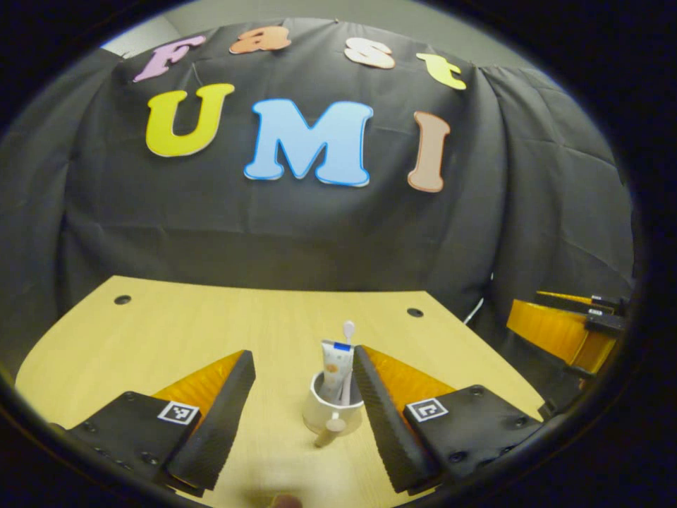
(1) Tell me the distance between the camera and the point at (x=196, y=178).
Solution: 555 millimeters
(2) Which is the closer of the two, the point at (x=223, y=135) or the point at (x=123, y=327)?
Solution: the point at (x=123, y=327)
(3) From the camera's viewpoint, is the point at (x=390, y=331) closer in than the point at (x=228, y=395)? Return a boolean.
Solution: false
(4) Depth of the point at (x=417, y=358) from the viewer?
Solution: 455 millimeters
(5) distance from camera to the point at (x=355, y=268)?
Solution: 769 millimeters
